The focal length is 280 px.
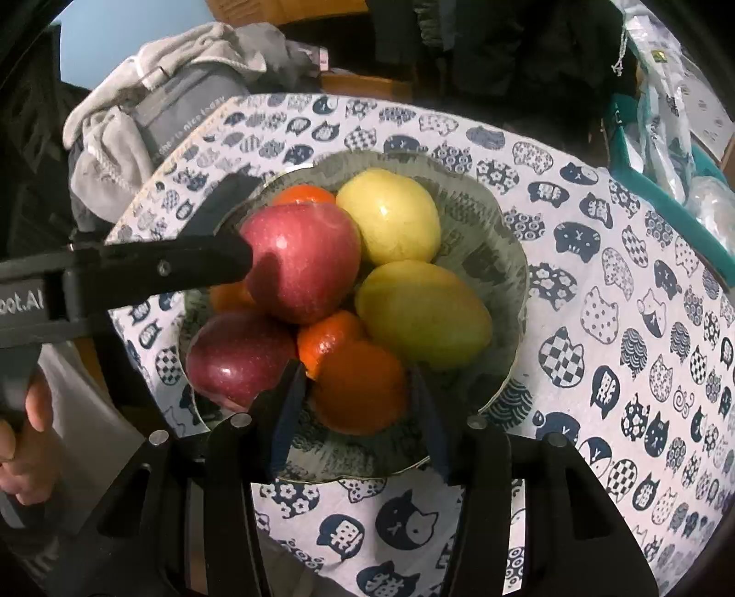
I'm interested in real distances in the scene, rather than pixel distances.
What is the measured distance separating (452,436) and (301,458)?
13.5cm

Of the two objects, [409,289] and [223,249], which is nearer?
[223,249]

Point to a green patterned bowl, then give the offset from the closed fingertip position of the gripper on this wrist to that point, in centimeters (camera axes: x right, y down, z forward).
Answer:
(500, 257), offset (9.7, -6.4, 4.5)

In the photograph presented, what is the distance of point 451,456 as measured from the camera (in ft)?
0.210

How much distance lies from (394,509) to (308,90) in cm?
92.6

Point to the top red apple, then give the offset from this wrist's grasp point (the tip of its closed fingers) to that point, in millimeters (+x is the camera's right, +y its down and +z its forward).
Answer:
[301,262], offset (-26, -53, 0)

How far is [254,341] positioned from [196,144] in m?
0.410

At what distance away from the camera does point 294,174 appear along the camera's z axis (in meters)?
0.230

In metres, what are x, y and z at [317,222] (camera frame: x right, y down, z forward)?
(-0.018, -0.036, 0.133)

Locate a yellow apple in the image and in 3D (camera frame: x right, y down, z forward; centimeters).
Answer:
[390, 216], at (2.2, -5.0, 16.8)

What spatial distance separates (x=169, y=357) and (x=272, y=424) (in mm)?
204

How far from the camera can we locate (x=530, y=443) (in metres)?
0.065

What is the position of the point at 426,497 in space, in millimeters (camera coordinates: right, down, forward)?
(39, 111, 124)

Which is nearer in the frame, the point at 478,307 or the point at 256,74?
the point at 478,307

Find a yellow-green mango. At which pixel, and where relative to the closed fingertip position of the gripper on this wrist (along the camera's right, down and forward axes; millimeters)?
[422, 313], offset (31, -28, 6)

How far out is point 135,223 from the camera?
1.091ft

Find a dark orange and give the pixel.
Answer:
(360, 388)

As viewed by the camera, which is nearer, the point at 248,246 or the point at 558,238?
the point at 248,246

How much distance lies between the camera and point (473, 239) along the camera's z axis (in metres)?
0.196

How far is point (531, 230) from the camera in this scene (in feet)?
0.604

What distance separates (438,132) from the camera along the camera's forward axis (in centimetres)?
24.2

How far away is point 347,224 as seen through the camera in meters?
0.146
